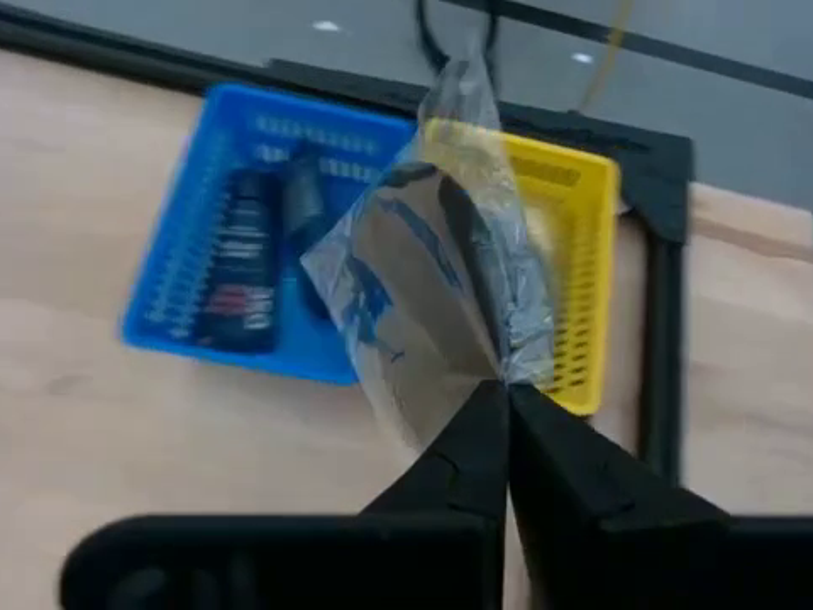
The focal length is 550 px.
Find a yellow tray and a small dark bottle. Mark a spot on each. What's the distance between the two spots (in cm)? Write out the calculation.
Yellow tray: pixel (568, 178), depth ≈ 33.7 cm
Small dark bottle: pixel (236, 319), depth ≈ 30.6 cm
Difference across the image ≈ 21.2 cm
Depth difference = 33.7 − 30.6 = 3.1 cm
Straight-line distance = √(difference across the image² + depth difference²) = √(21.2² + 3.1²) = 21.4 cm
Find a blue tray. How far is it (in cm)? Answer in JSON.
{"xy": [254, 121], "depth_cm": 31.9}
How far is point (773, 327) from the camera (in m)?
0.371
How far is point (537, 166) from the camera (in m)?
0.335
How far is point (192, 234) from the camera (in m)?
0.292
